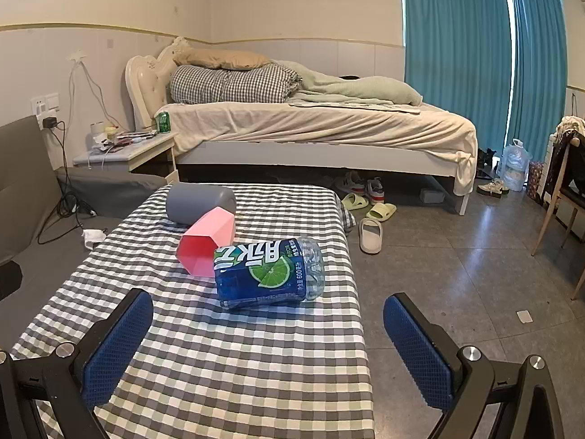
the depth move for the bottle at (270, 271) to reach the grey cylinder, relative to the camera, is farther
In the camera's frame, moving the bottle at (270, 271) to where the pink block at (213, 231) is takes 7 cm to the left, 3 cm up and 6 cm forward.
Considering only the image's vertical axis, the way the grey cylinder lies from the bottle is up.
